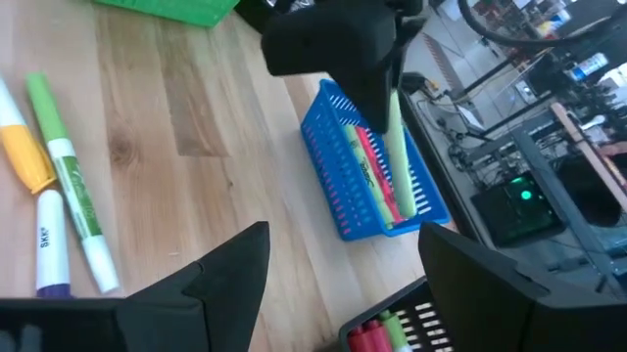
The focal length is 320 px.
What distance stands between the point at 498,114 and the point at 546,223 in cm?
124.6

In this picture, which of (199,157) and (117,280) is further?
(199,157)

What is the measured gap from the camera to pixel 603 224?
2.206 m

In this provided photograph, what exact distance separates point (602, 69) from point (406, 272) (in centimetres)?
298.9

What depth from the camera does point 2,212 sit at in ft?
0.506

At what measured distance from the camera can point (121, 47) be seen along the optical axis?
24.2 cm

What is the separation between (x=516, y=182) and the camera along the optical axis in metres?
2.638

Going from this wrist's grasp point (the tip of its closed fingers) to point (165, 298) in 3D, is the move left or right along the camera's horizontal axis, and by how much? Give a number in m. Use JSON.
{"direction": "left", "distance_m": 0.038}

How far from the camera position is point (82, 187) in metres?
0.173

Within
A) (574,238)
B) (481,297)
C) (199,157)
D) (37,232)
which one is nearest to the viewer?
(481,297)

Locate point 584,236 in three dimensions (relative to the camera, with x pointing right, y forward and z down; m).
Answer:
(1.961, 2.282, 0.428)

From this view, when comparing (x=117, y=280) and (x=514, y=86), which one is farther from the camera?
(x=514, y=86)

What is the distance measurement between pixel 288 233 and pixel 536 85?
332.9cm

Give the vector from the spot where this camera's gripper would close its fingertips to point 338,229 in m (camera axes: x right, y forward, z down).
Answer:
(0.011, 0.177, 0.028)

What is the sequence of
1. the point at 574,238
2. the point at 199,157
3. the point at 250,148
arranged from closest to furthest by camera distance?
the point at 199,157 < the point at 250,148 < the point at 574,238

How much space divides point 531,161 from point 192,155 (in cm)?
306.3

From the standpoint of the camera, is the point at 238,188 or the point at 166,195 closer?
the point at 166,195

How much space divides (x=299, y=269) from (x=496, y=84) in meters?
3.740

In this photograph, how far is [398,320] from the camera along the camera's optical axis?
0.831 ft

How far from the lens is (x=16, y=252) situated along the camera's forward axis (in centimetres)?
15.0

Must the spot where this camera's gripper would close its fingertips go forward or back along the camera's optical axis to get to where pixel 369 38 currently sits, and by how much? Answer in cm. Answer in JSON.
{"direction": "forward", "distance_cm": 3.2}

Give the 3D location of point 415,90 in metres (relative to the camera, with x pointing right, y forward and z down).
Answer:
(0.177, 0.551, -0.151)

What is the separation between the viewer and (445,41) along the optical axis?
416.5 cm

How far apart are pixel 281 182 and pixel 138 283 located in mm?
135

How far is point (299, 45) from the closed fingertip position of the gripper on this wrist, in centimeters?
9.4

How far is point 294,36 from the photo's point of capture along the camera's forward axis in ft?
0.491

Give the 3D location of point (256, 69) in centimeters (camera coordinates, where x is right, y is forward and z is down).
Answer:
(-6.0, 33.0, -11.2)
